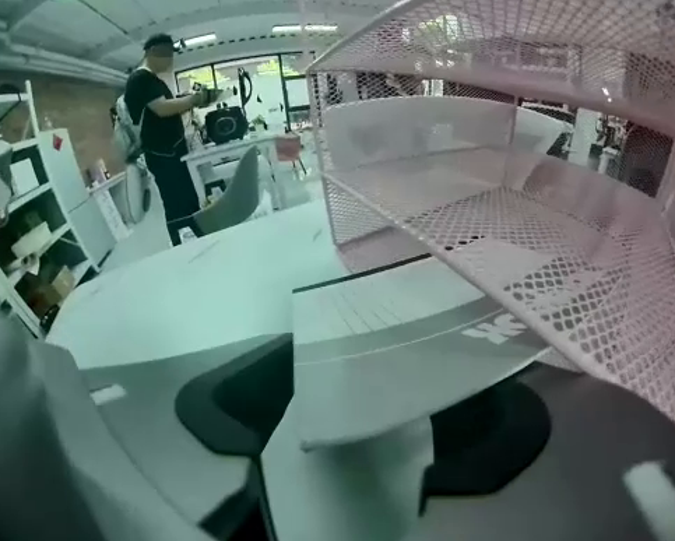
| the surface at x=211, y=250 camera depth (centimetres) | 24.4 |
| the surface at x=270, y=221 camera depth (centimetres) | 27.9 |
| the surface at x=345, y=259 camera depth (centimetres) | 20.3 |
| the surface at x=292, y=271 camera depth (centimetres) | 20.0 |
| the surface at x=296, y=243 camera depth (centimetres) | 23.4 |
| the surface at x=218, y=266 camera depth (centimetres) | 22.0 |
